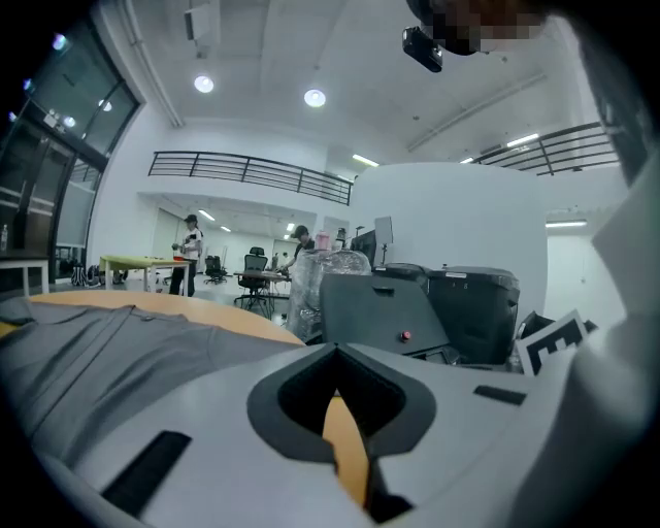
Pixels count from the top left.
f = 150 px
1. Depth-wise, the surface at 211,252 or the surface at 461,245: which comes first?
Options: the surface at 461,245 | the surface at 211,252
the surface at 461,245
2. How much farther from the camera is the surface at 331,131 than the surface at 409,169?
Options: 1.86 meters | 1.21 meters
1.86 meters
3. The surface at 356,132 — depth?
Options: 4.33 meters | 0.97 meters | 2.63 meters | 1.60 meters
4.33 meters
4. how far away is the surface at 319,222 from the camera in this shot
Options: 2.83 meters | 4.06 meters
4.06 meters
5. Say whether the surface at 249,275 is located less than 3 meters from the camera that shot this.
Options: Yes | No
Yes
